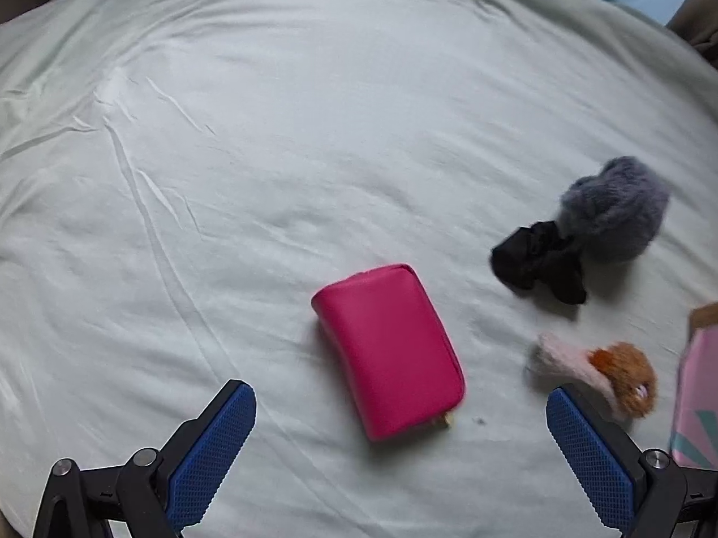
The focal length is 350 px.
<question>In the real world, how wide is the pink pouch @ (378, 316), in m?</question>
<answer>Approximately 0.063 meters</answer>
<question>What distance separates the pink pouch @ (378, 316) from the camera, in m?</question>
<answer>Approximately 0.199 meters</answer>
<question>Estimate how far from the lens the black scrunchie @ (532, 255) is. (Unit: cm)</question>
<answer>Approximately 24.4 centimeters</answer>
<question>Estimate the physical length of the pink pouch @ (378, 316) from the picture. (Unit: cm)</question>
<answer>Approximately 9.5 centimeters</answer>
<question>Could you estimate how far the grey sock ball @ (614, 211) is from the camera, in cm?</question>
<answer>Approximately 21.8 centimeters</answer>
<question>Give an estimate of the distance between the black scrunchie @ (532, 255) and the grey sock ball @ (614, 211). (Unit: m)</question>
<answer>Approximately 0.073 meters</answer>
